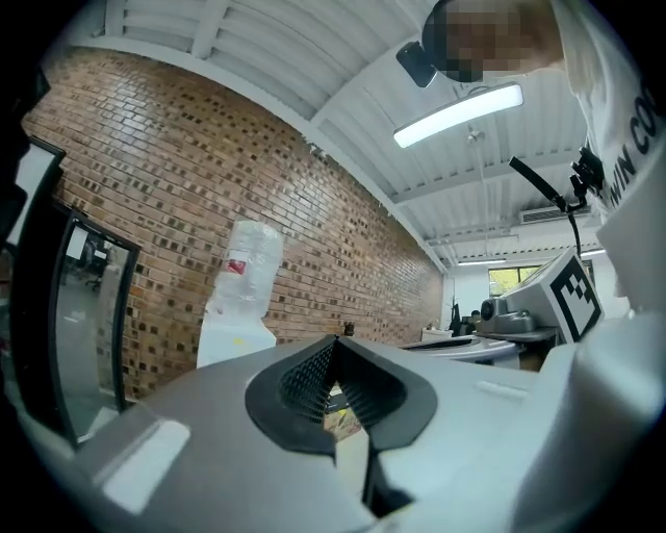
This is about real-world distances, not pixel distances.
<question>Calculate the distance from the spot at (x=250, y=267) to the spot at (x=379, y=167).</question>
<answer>It's about 82.8 inches.</answer>
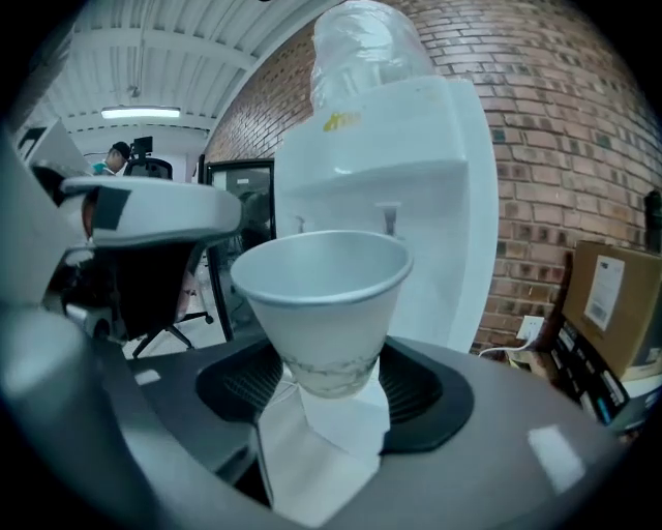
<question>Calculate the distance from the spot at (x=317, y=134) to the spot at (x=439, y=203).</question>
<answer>It's about 6.5 inches.</answer>
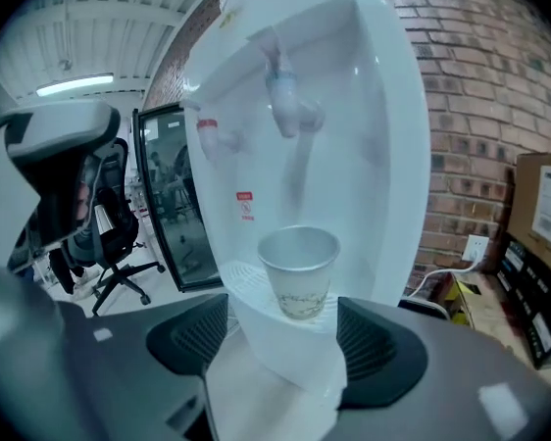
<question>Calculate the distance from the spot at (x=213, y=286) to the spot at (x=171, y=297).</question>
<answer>It's about 12.3 inches.</answer>
